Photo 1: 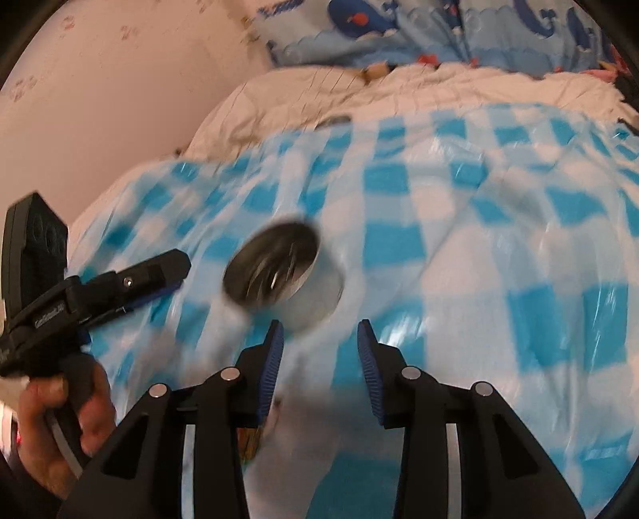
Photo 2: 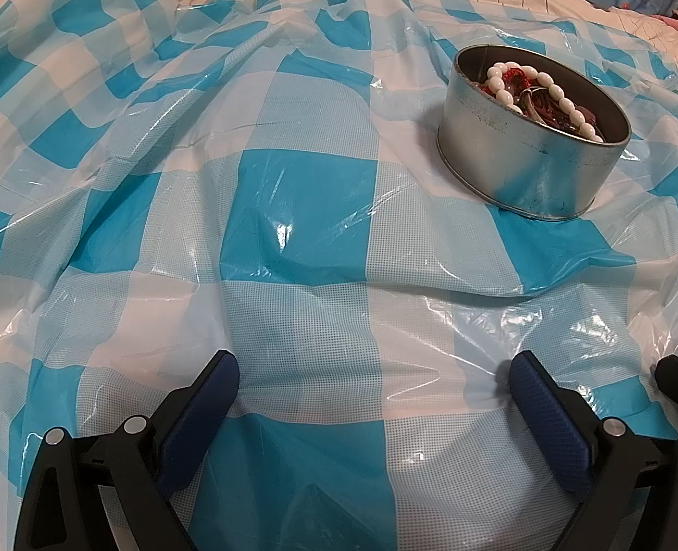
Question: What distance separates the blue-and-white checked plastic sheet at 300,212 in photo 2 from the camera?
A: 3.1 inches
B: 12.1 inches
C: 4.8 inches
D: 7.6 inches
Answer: C

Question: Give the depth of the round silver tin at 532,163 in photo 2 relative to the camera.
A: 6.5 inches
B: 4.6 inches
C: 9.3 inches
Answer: B

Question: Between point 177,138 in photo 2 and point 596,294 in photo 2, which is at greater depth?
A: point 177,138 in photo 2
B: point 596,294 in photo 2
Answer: A

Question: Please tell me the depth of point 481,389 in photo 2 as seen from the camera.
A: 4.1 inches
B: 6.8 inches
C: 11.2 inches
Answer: A

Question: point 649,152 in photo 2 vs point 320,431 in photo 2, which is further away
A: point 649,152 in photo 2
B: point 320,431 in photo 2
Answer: A

